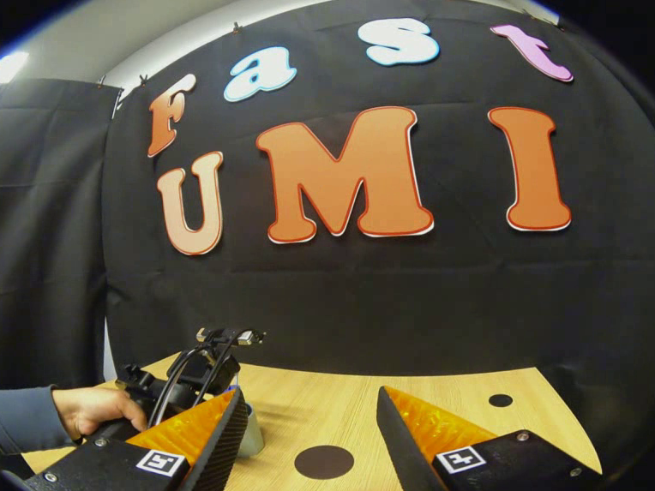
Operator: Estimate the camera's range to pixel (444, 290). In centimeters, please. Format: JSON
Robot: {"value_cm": 50.9}
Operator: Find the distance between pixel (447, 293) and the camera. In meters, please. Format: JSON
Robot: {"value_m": 0.507}
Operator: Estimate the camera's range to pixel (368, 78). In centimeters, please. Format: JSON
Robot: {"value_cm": 51.0}
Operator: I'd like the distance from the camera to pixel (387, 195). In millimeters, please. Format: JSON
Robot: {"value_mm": 521}
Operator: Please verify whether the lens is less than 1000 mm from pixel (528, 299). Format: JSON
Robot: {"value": true}
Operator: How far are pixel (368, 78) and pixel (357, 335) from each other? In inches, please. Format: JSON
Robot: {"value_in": 26.5}
